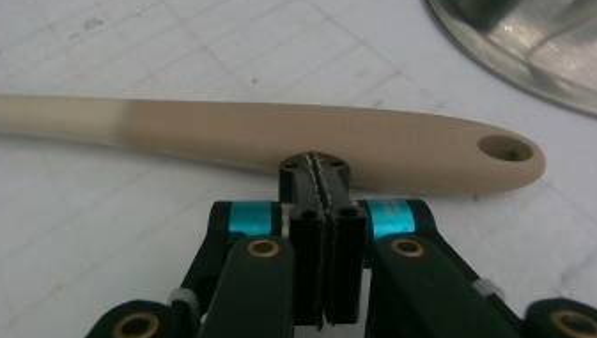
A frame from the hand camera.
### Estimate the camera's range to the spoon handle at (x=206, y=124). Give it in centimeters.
approximately 10.0cm

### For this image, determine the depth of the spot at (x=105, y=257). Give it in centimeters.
approximately 10.7cm

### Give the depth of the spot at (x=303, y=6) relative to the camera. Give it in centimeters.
approximately 16.1cm

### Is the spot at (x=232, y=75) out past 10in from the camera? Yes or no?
no

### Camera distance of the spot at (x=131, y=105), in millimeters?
approximately 107mm

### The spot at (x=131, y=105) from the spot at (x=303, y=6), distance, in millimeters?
approximately 88mm

